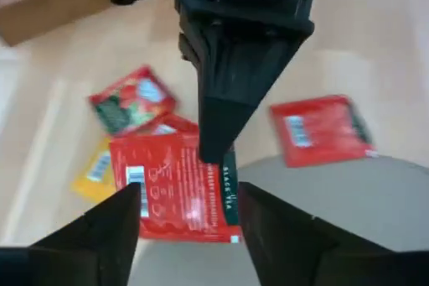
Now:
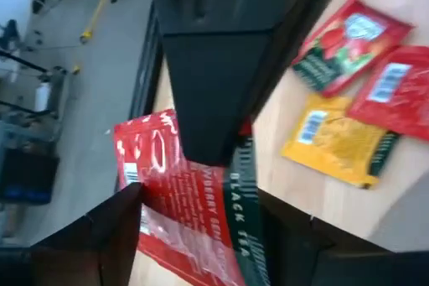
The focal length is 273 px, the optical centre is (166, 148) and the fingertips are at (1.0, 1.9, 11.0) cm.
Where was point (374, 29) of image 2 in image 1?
[156, 95]
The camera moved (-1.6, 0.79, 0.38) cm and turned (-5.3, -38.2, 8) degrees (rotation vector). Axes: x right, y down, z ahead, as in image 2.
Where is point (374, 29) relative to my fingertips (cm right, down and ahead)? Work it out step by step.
In image 1: (156, 95)
Lens distortion: small, but there's too little parallax to triangulate reliably
Depth by eye ≈ 21.8 cm
Right of the camera ≈ 16.8 cm
Down from the camera ≈ -9.6 cm
From the fingertips = (right, down, depth) − fingertips = (16.8, -9.6, 21.8) − (1.0, 1.9, 11.0) = (15.8, -11.5, 10.8) cm
Between the fingers? no
